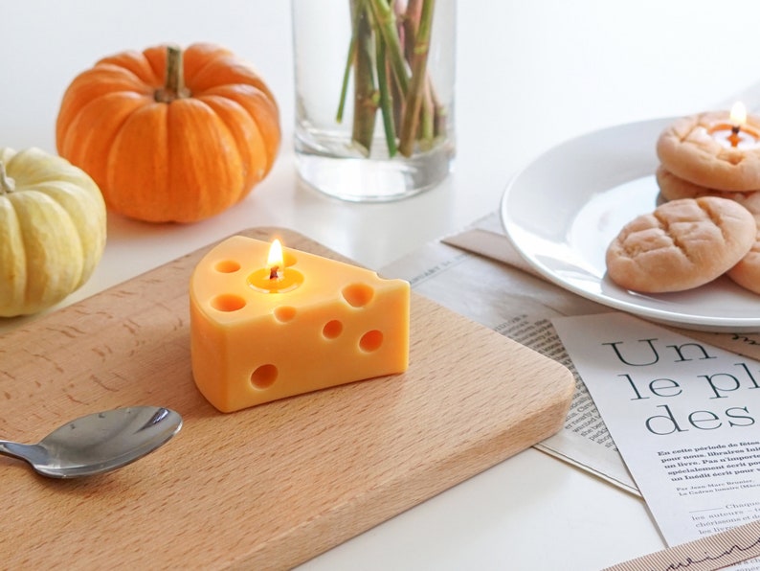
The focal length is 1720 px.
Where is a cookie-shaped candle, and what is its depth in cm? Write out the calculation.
Position in the image: (681, 244)
Endpoints: (608, 269), (753, 219)
Span in the image = √((753 - 608)² + (269 - 219)²) = 153 px
True span ≈ 5.7 cm
Distance = focal length × true span / span in the image = 1720 × 5.7 / 153 = 64.1 cm
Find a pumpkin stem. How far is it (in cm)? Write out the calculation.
Position in the image: (172, 78)
Endpoints: (169, 102), (176, 46)
Span in the image = √((176 - 169)² + (102 - 46)²) = 56 px
True span ≈ 2.3 cm
Distance = focal length × true span / span in the image = 1720 × 2.3 / 56 = 70.6 cm
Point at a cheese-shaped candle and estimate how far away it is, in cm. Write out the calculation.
Position in the image: (289, 324)
Endpoints: (191, 324), (408, 324)
Span in the image = 408 - 191 = 217 px
True span ≈ 7.3 cm
Distance = focal length × true span / span in the image = 1720 × 7.3 / 217 = 57.9 cm
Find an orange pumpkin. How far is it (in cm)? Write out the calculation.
Position in the image: (170, 130)
Endpoints: (55, 126), (279, 134)
Span in the image = √((279 - 55)² + (134 - 126)²) = 224 px
True span ≈ 9.1 cm
Distance = focal length × true span / span in the image = 1720 × 9.1 / 224 = 69.9 cm
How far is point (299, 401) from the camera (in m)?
0.585
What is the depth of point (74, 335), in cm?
62.0
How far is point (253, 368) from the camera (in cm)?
57.4
